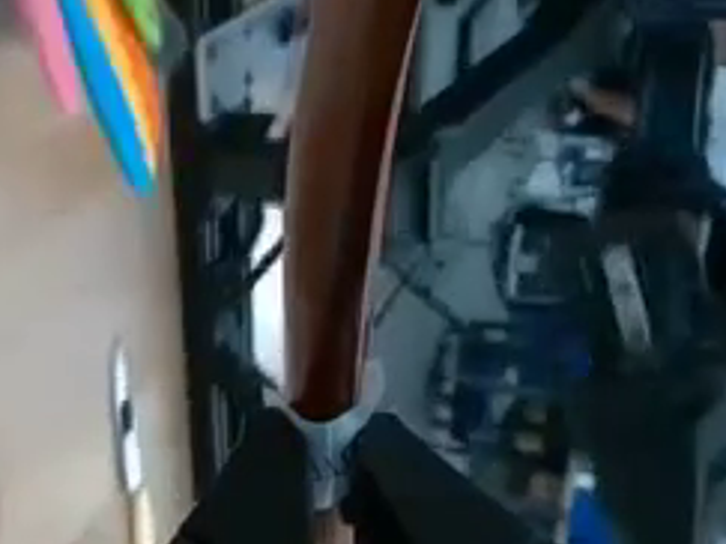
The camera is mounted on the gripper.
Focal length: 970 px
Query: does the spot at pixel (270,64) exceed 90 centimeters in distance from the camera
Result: No
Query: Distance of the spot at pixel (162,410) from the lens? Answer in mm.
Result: Its depth is about 615 millimeters.
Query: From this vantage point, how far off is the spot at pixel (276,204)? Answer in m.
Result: Looks like 0.601 meters.
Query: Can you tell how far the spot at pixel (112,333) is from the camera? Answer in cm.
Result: The depth is 53.1 centimeters.
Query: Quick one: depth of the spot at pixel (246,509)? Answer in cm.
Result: 7.9 centimeters or so.
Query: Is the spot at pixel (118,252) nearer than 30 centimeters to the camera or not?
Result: No
